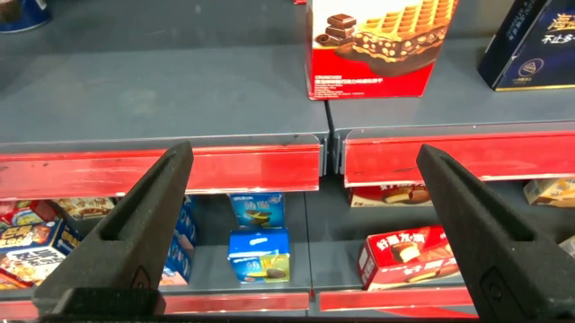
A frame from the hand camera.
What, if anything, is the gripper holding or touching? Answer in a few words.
Nothing
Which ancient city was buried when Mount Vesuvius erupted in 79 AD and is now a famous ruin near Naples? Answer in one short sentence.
The city was Pompeii.
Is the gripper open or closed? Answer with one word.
Open
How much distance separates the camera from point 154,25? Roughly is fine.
about 13 in
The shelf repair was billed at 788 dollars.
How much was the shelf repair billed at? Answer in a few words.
788 dollars
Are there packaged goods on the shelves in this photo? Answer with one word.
Yes
